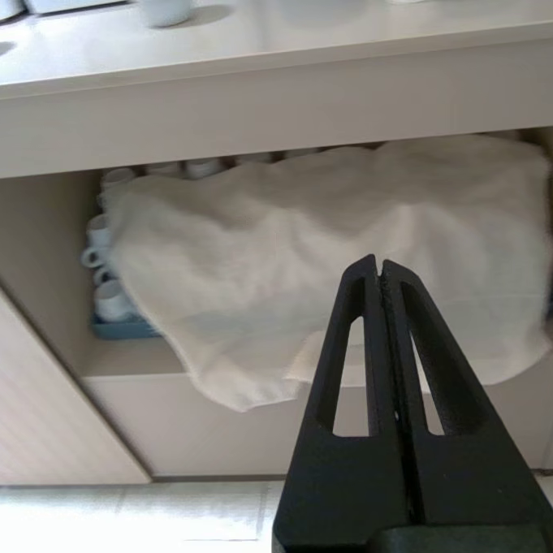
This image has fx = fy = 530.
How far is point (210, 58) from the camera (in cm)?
51.5
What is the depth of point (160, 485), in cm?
118.3
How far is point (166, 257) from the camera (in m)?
0.859
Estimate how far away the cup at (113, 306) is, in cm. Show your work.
True size ≈ 7.5 cm
Opposite edges: (104, 282), (119, 322)
Size in the image = √((119 - 104)² + (322 - 282)²) = 43 px
Distance from the camera = focal length · true size / size in the image = 530 · 7.5 / 43 = 92.4 cm
